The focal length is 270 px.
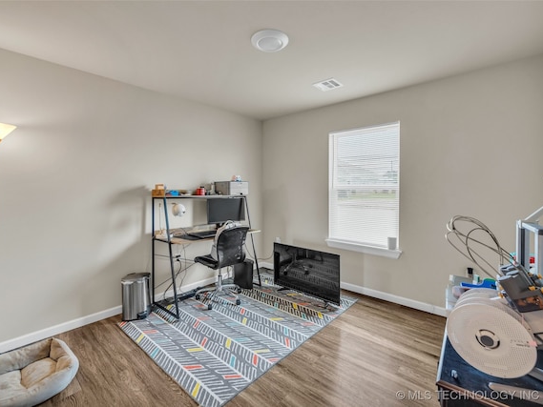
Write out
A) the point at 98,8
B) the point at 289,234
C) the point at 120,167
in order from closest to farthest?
the point at 98,8
the point at 120,167
the point at 289,234

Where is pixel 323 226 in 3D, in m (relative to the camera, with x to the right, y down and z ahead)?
(0.72, 0.32, 3.69)

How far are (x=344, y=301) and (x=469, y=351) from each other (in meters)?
2.29

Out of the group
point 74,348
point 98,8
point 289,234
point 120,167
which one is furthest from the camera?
point 289,234

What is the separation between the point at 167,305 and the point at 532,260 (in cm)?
313

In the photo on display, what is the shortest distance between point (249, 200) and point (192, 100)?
1649 millimetres

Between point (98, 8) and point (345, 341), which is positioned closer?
point (98, 8)

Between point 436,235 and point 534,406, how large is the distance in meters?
2.12

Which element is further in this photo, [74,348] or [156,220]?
[156,220]

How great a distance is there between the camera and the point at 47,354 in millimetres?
1985

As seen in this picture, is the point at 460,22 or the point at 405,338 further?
the point at 405,338

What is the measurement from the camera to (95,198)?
8.60ft

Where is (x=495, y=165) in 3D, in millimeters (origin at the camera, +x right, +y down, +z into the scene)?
(2026, -346, 2460)

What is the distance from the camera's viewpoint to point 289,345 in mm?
2278

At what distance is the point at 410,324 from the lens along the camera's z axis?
104 inches

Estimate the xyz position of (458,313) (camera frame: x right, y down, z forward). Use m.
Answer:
(0.67, 0.40, 0.98)

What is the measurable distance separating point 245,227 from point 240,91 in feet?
5.12

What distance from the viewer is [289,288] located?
11.2 feet

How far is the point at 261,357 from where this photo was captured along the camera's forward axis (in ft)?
6.94

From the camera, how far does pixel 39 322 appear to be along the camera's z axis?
7.60 feet

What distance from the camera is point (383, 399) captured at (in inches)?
67.1

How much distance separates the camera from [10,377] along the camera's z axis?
1.74 meters

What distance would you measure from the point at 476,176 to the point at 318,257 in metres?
1.73
